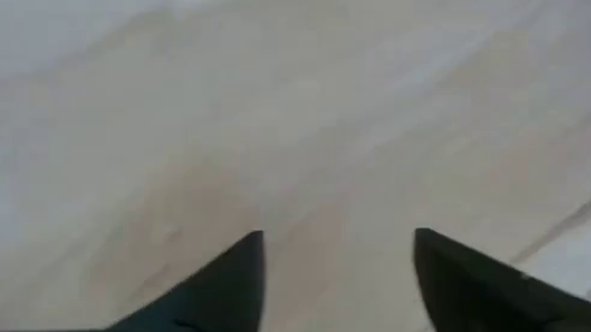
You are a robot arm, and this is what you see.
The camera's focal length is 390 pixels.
camera proximity point (x=419, y=185) vs point (x=41, y=15) = Point (x=41, y=15).
distance camera to point (x=458, y=12) = 20.7 cm.
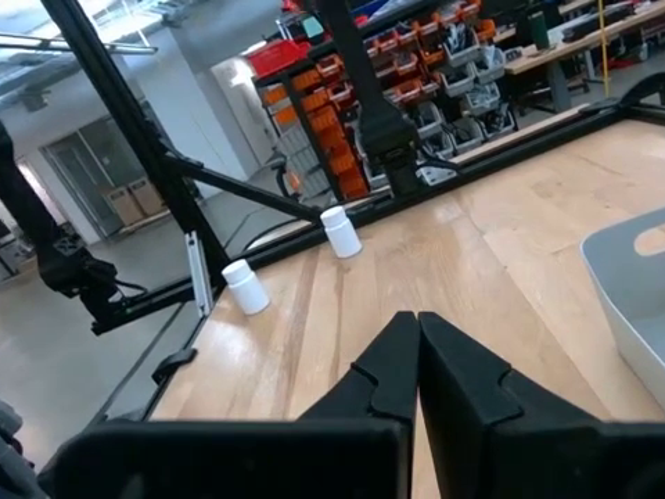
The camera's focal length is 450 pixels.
camera proximity point (x=363, y=49) vs point (x=320, y=75) = Point (x=363, y=49).
distance camera to point (x=331, y=214) = 66.5 cm.
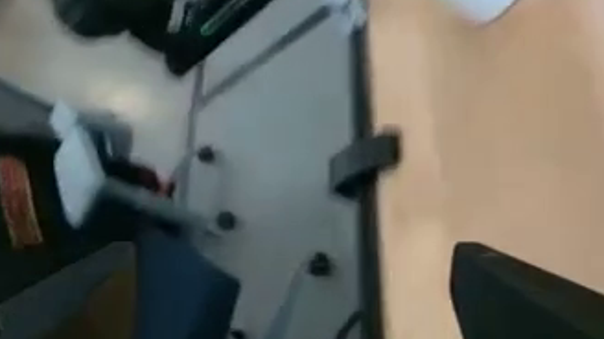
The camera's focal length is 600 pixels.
camera proximity point (x=404, y=286) vs point (x=85, y=34) = Point (x=404, y=286).
distance camera to point (x=459, y=234) = 33.5 cm.
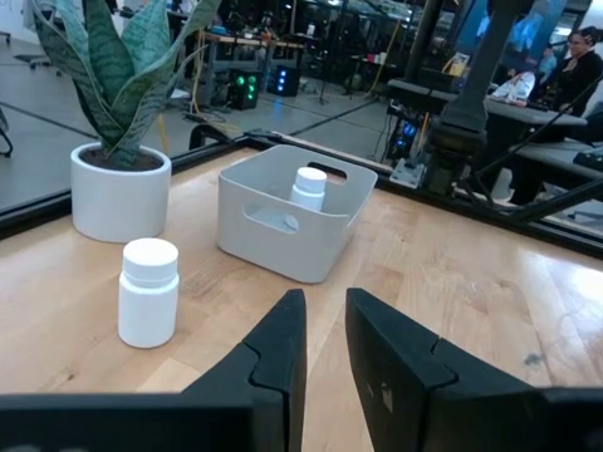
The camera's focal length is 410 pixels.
camera proximity point (x=383, y=313) vs point (x=14, y=301) = Point (x=383, y=313).
distance camera to point (x=378, y=32) = 380.2 cm.
